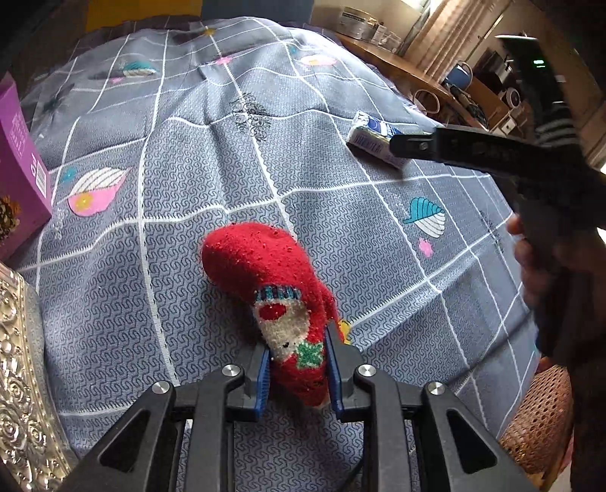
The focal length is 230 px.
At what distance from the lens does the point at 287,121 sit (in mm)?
215

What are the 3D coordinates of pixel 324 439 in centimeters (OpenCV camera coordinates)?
(1.6, 10.4, 11.0)

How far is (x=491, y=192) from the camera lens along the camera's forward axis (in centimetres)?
34.6

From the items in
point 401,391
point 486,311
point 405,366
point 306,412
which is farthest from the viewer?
point 486,311

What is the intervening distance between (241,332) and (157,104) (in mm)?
260

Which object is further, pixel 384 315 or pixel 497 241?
pixel 497 241

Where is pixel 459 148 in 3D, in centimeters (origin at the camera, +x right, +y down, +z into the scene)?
(9.0, -6.5, 9.5)

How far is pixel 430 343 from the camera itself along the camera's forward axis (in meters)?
0.158

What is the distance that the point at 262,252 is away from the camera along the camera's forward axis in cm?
9.9

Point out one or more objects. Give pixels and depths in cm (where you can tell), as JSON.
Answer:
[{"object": "woven basket", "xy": [538, 416]}, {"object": "grey checked quilt", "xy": [189, 151], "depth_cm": 16.3}, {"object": "tissue pack", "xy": [373, 138], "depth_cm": 21.7}]

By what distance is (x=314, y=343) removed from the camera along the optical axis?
0.091 metres

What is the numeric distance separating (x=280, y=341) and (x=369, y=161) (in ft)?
0.721

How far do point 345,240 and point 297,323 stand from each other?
0.323 ft

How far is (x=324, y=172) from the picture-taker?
0.201 metres

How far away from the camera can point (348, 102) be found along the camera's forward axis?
266mm

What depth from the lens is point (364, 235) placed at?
0.598 ft

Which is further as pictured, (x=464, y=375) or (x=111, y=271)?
(x=464, y=375)

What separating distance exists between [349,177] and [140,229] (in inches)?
7.17
